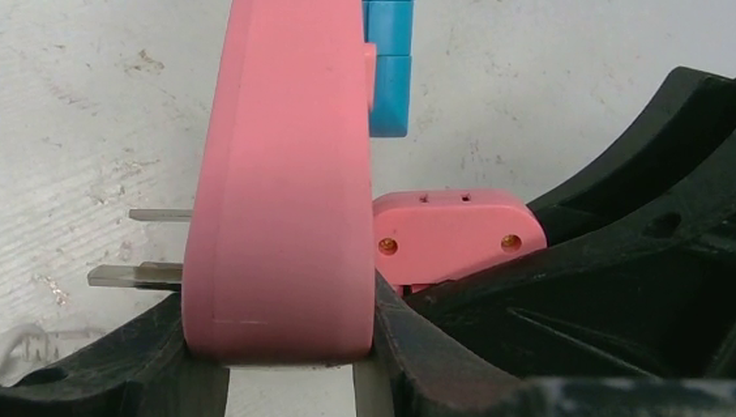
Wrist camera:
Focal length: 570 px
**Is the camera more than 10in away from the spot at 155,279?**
No.

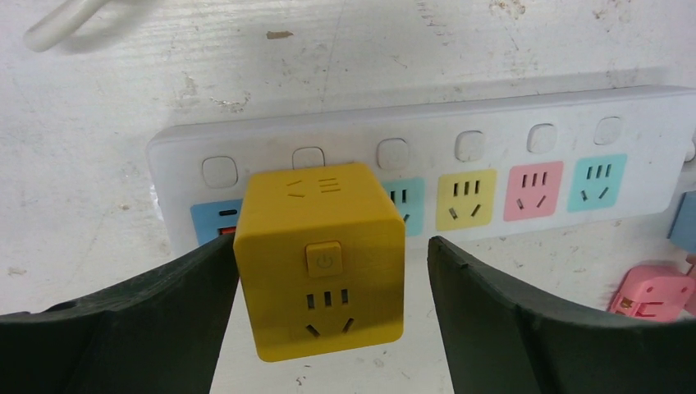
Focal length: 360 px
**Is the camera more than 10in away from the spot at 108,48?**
No.

